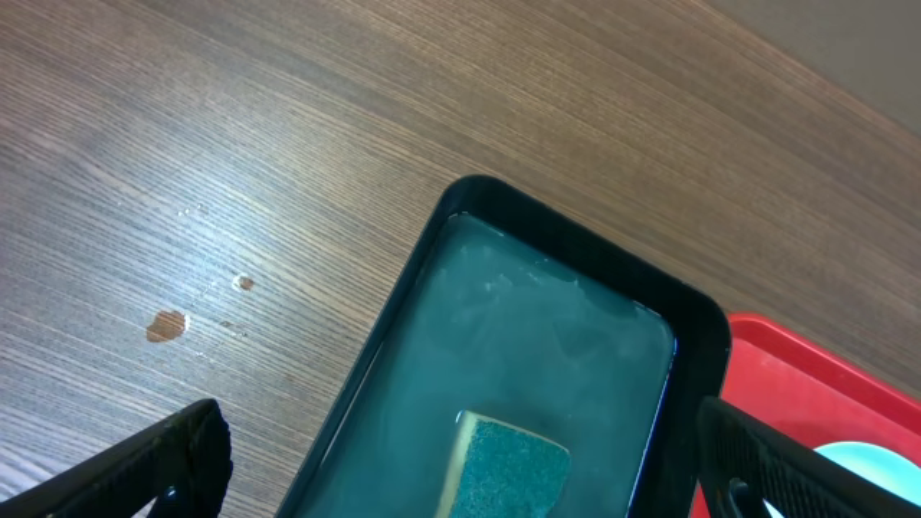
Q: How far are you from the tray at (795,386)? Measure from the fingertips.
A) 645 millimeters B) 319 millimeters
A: B
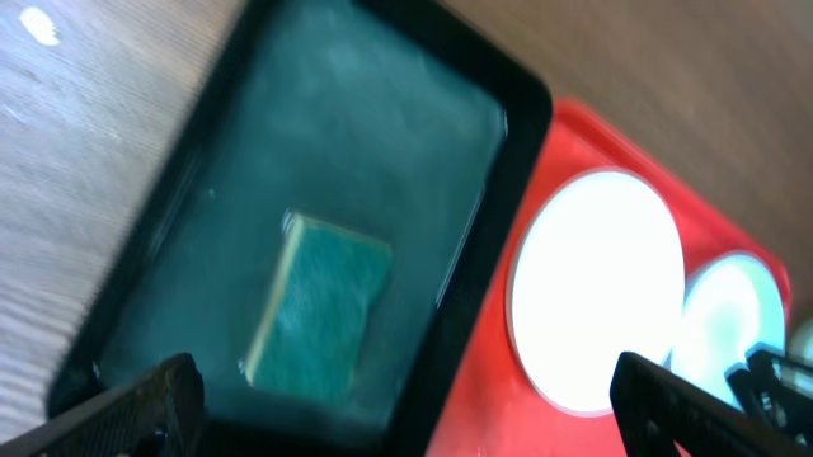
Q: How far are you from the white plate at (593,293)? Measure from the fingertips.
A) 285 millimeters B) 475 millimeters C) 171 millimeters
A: A
